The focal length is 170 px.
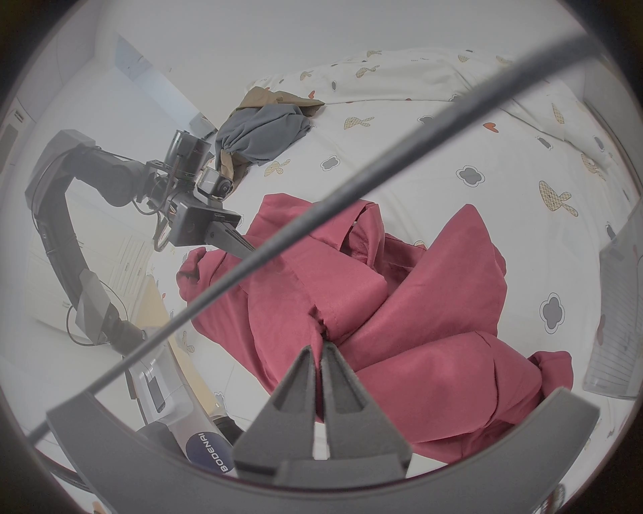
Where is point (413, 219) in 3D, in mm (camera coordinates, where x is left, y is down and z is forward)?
(-132, -54, 227)

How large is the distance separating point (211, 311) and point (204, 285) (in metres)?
0.070

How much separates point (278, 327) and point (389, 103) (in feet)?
1.940

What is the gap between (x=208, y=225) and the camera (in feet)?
0.593

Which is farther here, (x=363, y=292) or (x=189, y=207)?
(x=189, y=207)

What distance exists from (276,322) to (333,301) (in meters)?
0.064

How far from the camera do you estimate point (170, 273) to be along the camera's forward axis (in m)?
0.513

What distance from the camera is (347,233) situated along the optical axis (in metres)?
0.165

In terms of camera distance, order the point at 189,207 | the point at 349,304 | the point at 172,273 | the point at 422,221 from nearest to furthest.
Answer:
the point at 349,304 → the point at 189,207 → the point at 422,221 → the point at 172,273

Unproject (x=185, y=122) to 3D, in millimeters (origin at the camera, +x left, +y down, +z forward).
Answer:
(3698, -3650, 3175)

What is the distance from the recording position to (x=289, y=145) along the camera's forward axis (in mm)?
471

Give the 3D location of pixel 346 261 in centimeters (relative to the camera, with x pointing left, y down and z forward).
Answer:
(-1.7, 0.3, 11.7)

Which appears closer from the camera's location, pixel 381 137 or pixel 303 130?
pixel 381 137

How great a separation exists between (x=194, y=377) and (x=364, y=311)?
0.413m

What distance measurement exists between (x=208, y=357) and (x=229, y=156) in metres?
0.558

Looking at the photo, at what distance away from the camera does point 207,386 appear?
10.46 inches

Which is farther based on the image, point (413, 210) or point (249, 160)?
point (249, 160)

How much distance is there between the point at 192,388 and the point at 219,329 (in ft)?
0.535

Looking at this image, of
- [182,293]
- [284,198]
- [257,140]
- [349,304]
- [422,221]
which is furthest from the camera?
[257,140]

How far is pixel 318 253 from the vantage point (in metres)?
0.131

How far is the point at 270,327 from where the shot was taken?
5.10 inches

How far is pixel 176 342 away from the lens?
34.5 centimetres

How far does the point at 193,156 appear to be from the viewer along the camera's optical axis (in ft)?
0.598
